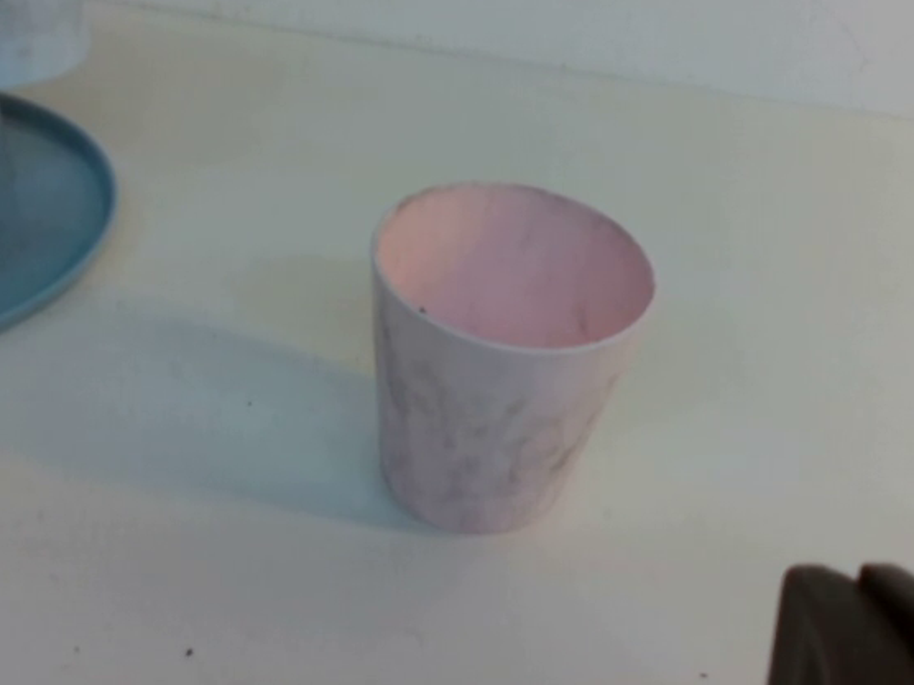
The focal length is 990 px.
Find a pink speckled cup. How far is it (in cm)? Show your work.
Pixel: (513, 291)
Edge pixels: (513, 186), (513, 528)
Size in the image = 528 - 186 = 342 px
True size ≈ 10.6 cm
Depth = focal length * true size / size in the image = 990 * 10.6 / 342 = 30.7 cm
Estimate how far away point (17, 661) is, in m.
0.261
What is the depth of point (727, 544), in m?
0.329
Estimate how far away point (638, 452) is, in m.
0.355
